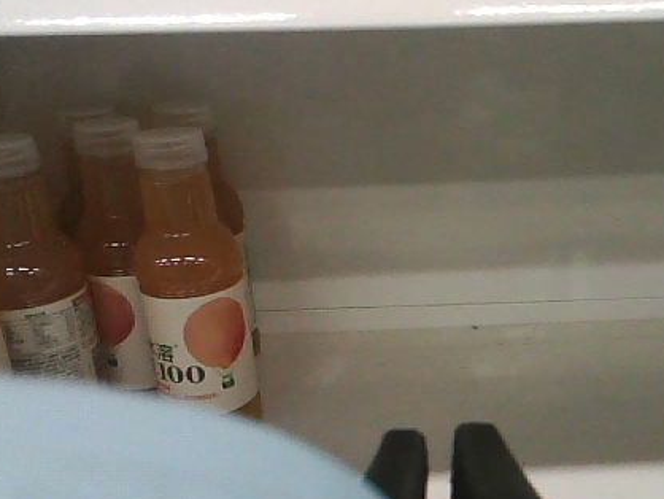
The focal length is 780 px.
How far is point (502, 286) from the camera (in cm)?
66.1
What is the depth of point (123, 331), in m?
0.496
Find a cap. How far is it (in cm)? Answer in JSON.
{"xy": [164, 146], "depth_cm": 45.0}
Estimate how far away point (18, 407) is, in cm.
7.3
